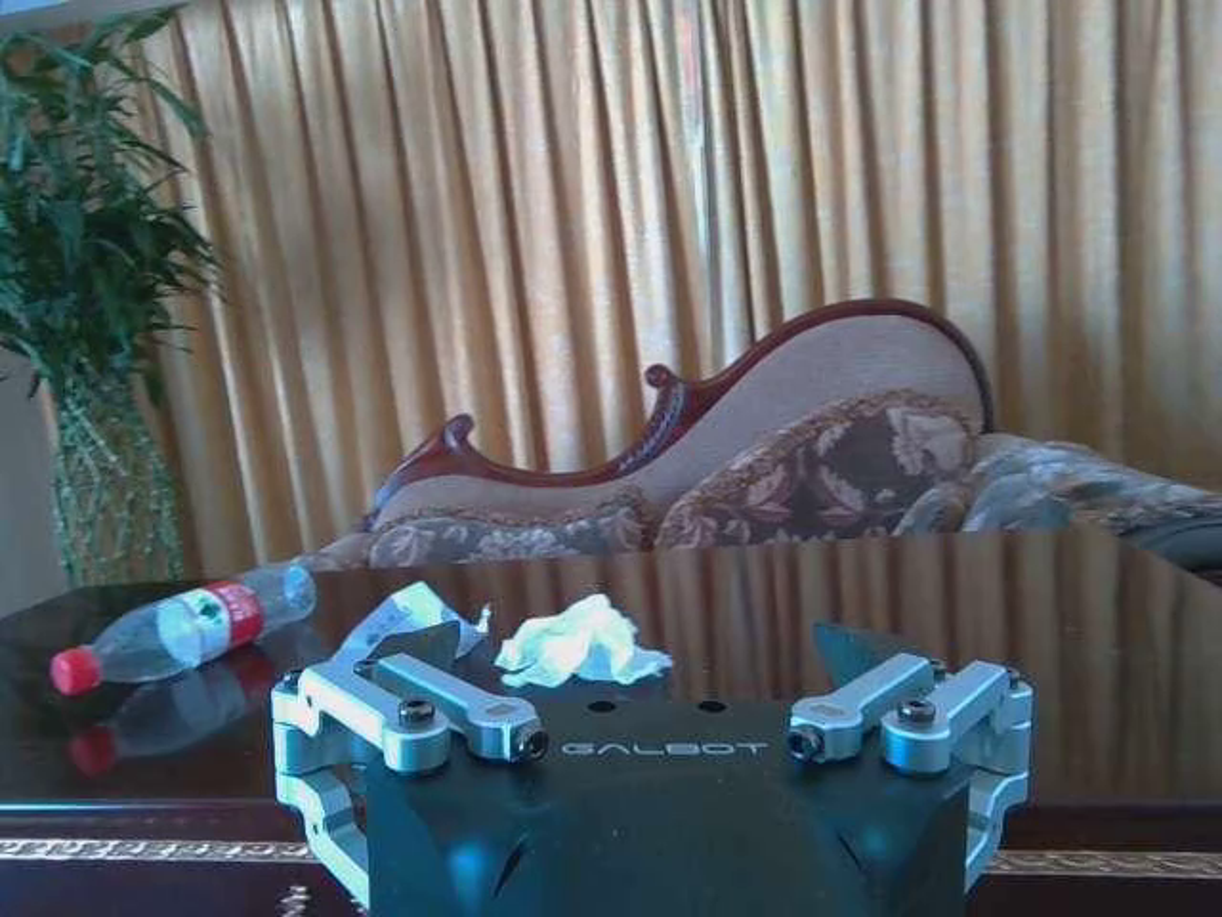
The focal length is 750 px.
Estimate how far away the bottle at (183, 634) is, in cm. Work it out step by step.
Physical size ≈ 6.0 cm
Edge pixels: (172, 598), (194, 667)
Size in the image = sqrt((194 - 172)^2 + (667 - 598)^2) = 72 px
Distance = focal length * physical size / size in the image = 750 * 6.0 / 72 = 62.5 cm
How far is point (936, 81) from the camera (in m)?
2.259
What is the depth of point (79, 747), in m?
0.507
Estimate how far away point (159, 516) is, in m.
2.159
